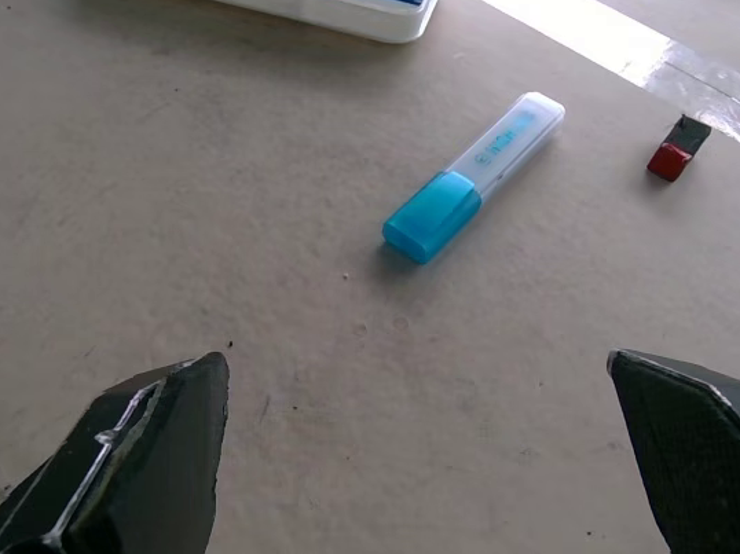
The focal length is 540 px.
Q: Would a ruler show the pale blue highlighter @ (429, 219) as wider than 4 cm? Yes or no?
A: no
